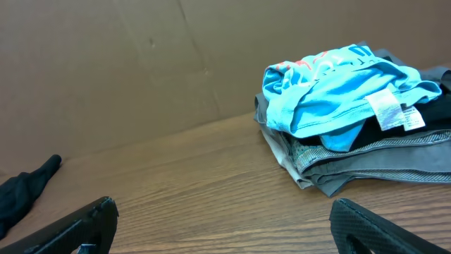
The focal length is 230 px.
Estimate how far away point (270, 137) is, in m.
0.433
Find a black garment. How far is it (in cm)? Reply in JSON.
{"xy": [21, 190], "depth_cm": 57.4}
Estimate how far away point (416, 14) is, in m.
0.512
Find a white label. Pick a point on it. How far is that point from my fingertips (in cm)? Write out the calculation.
Where the fingertips would meet: pixel (223, 210), depth ~ 9.5 cm
White label: pixel (382, 101), depth ~ 26.4 cm
Forward = object depth - fingertip depth = 26.4 - 9.5 = 16.9 cm
Right of the fingertips ~ 18.6 cm
Down from the fingertips ~ -6.4 cm
Distance = sqrt(forward**2 + right**2 + down**2) = sqrt(16.9**2 + 18.6**2 + (-6.4)**2) = 25.9 cm
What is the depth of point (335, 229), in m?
0.092
